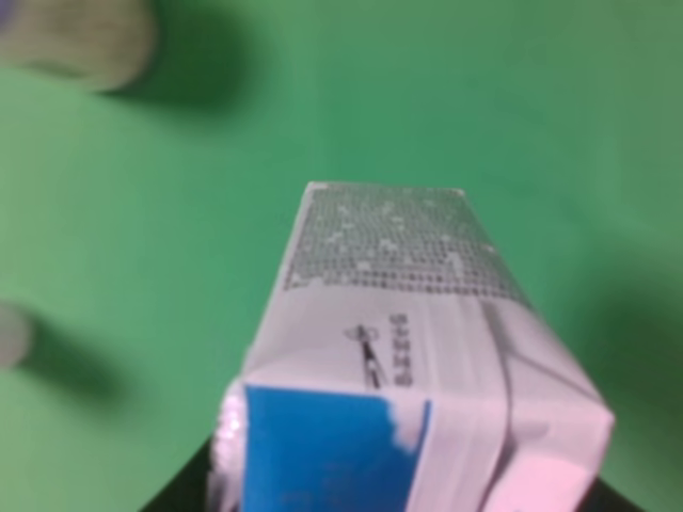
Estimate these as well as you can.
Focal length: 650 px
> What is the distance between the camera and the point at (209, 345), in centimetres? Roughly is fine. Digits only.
35
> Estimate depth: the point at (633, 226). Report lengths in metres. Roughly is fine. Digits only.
0.32
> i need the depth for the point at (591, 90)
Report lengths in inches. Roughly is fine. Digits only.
13
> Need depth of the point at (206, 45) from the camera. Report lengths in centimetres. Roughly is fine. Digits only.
34
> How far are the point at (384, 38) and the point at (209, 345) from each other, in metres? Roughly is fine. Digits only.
0.18
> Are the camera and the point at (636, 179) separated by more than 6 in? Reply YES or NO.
YES.
